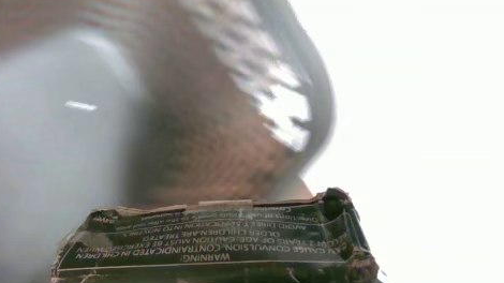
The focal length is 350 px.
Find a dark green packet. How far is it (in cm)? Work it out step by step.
Pixel: (238, 278)
Endpoints: (52, 279), (376, 271)
Span in the image = √((376 - 52)² + (279 - 271)²) = 324 px
Real span ≈ 5.9 cm
Depth = focal length × real span / span in the image = 350 × 5.9 / 324 = 6.4 cm
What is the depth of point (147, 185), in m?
0.46
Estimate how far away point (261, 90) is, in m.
0.55
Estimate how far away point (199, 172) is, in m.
0.52
